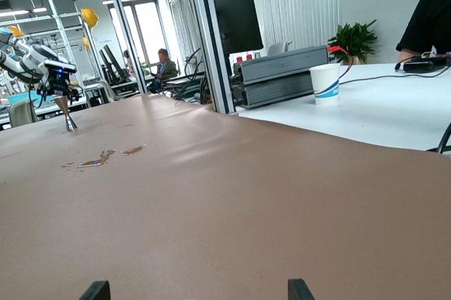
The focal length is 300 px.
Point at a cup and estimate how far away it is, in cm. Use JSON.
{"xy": [324, 75], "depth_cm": 67.3}
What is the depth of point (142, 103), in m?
1.344
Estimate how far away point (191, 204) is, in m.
0.353
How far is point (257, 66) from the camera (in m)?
0.793
